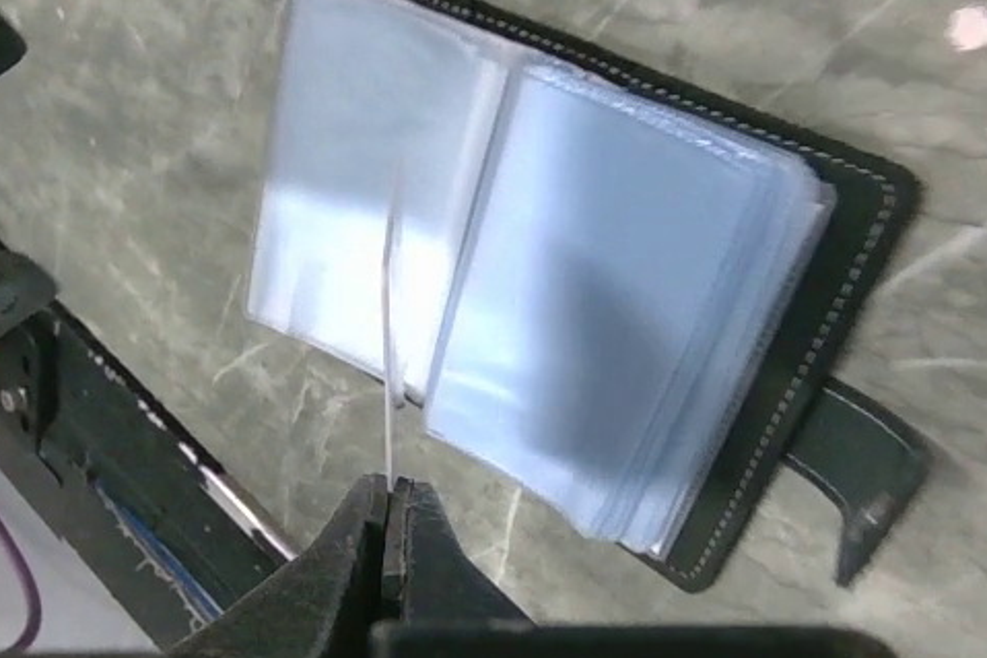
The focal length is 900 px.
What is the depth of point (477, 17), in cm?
19.9
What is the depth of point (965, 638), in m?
0.173
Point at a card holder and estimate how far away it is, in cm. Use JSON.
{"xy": [534, 143], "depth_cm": 19.0}
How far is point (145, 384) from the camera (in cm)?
35.1
